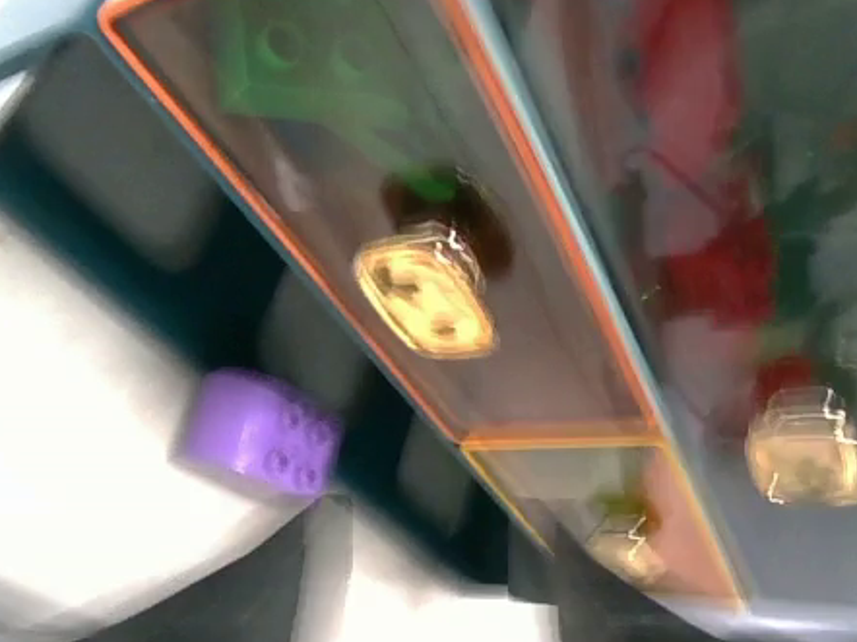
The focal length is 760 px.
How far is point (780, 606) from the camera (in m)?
0.333
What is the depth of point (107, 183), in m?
0.233
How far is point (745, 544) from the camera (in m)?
0.287
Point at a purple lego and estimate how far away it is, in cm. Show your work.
Position in the image: (251, 429)
Edges: (193, 409), (336, 453)
Span in pixels = sqrt((336 - 193)**2 + (453 - 409)**2) = 150 px
True span ~ 5.5 cm
Depth = focal length * true span / span in pixels = 760 * 5.5 / 150 = 27.9 cm
